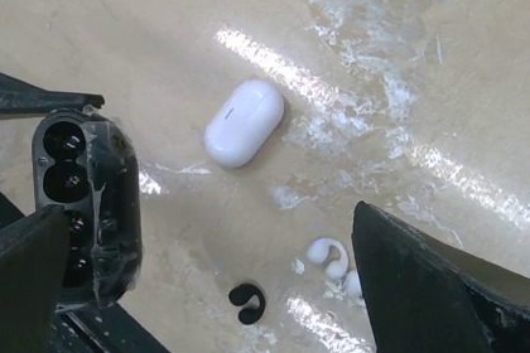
Q1. left or right of the gripper, the black earbud?
A1. Confirmed: right.

Q2. How far should the end effector advance along its axis to be level with the black earbud? (in centimeters)
A2. The black earbud is 6.3 cm ahead.

